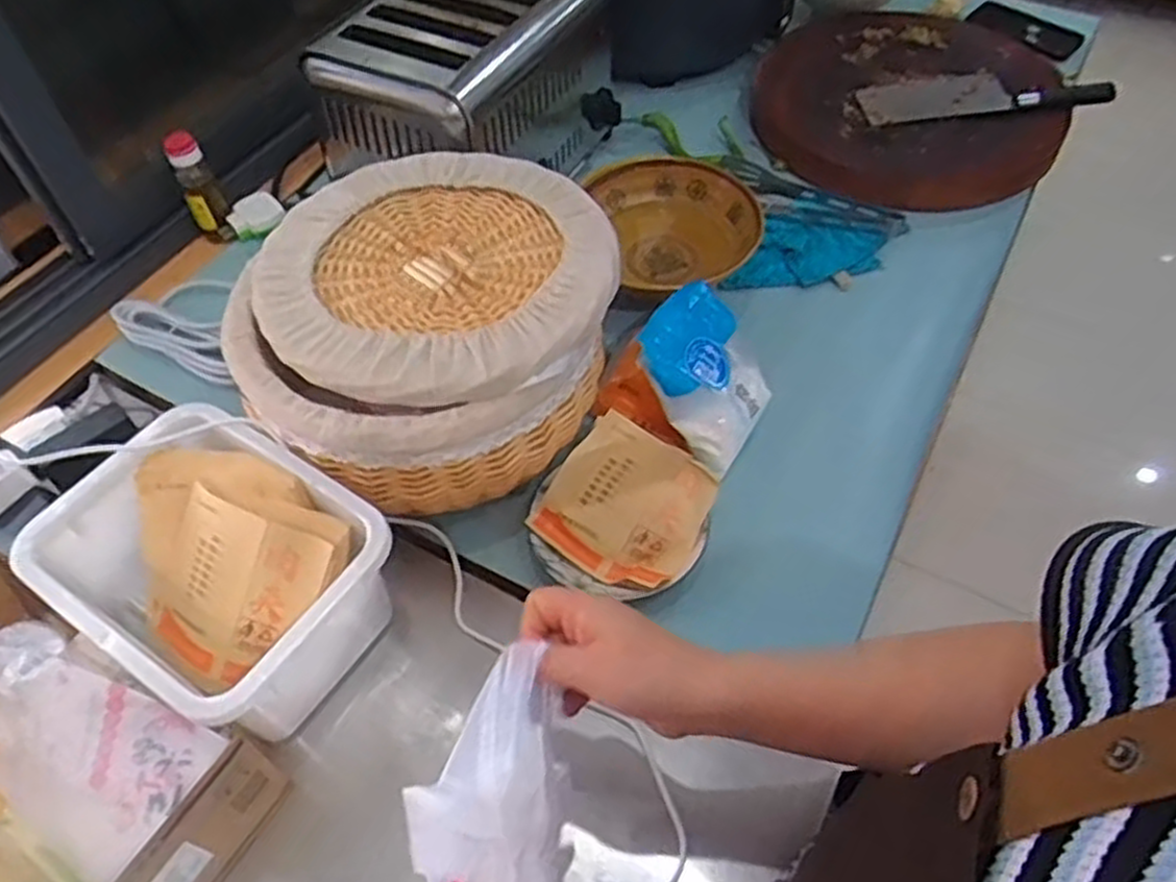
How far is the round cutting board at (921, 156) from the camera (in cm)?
108.2
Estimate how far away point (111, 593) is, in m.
0.586
